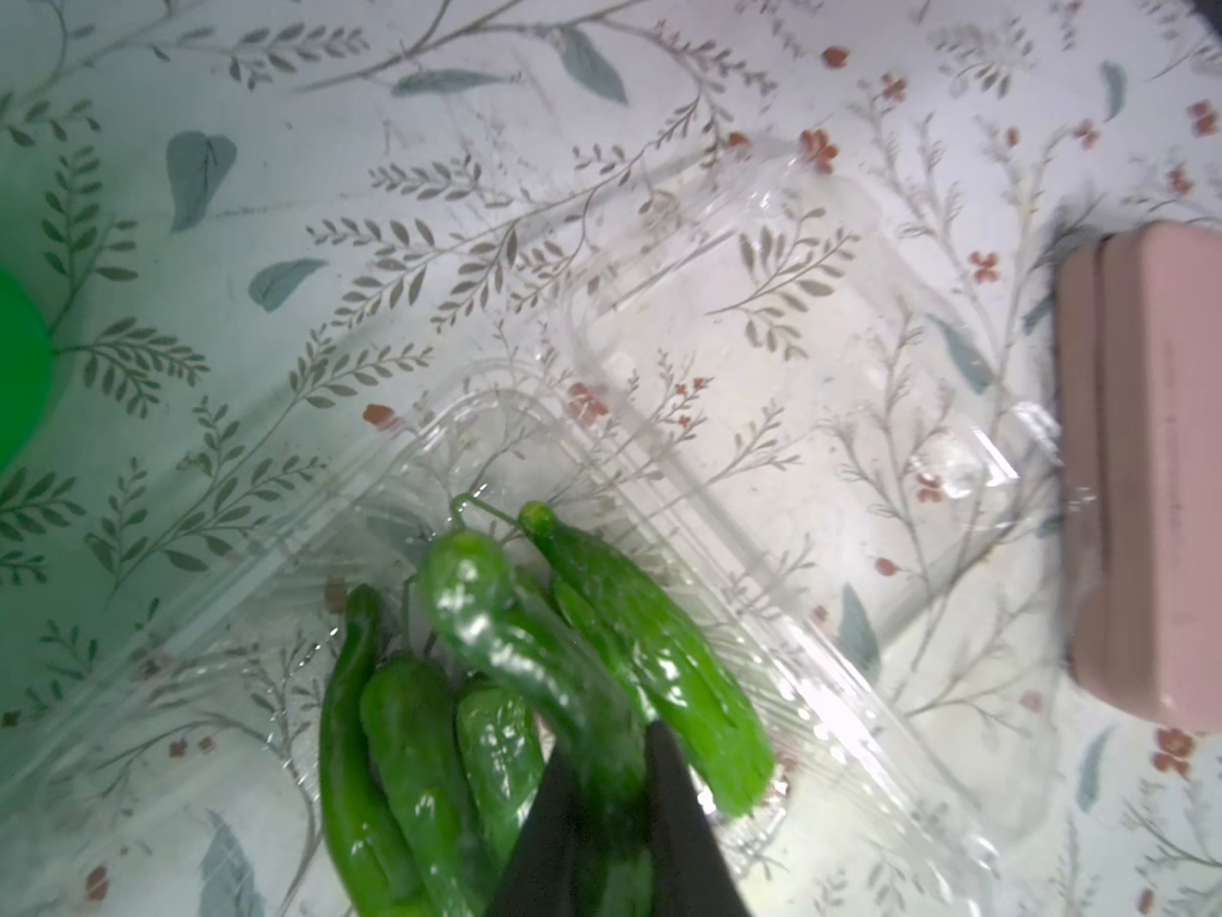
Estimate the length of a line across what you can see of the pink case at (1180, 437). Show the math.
Physical size: about 16.4 cm
Edges: (1172, 222), (1193, 732)
Size in pixels = sqrt((1193 - 1172)^2 + (732 - 222)^2) = 510 px
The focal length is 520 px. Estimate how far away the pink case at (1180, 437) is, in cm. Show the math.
Depth = focal length * physical size / size in pixels = 520 * 16.4 / 510 = 16.7 cm
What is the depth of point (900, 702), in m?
0.18
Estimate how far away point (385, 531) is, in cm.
15.3
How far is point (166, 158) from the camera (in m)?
0.15
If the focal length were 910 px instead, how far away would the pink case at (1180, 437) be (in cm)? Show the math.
Depth = focal length * physical size / size in pixels = 910 * 16.4 / 510 = 29.3 cm
